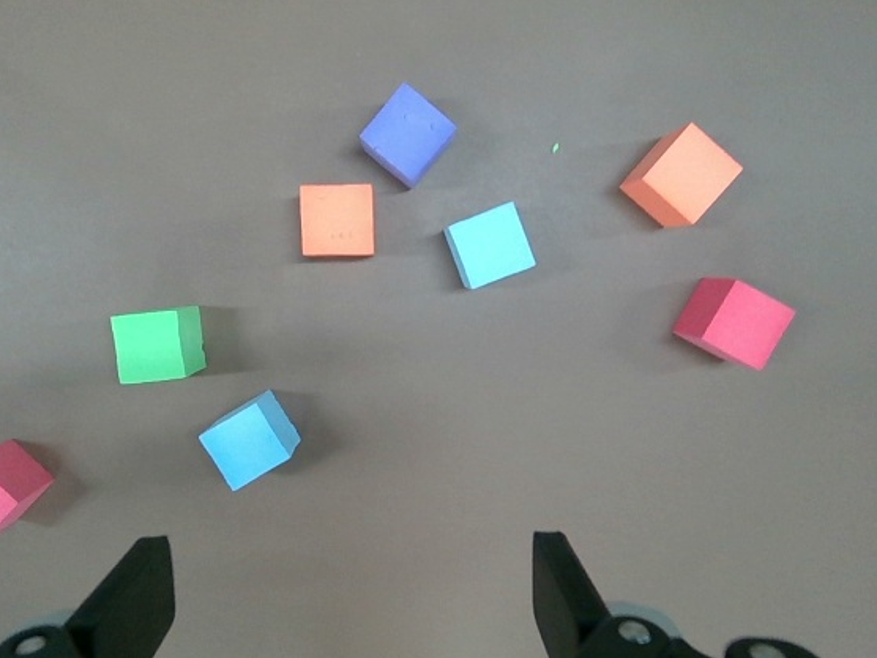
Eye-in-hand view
(1) In this picture, the light blue block at pixel [489, 245] is left of the gripper or right?
Solution: right
(2) How far is the blue cube at pixel [409, 131] from the end effector fingertips, in cm? Roughly is fine. Digits only.
Solution: 42
(3) Measure how far the light blue block at pixel [489, 245] sits above or below the gripper's centerline in the wrist view. Report lengths in cm. Roughly is fine. Digits only. Count down as positive.
Solution: -8
(4) Along the gripper's forward direction, how far do the fingertips have left to the green block at pixel [160, 344], in cm? Roughly is fine. Digits only.
Solution: 37
(5) What's the forward offset of the light blue block at pixel [489, 245] from the fingertips along the tool axis, in cm? Roughly is fine. Digits only.
Solution: 37
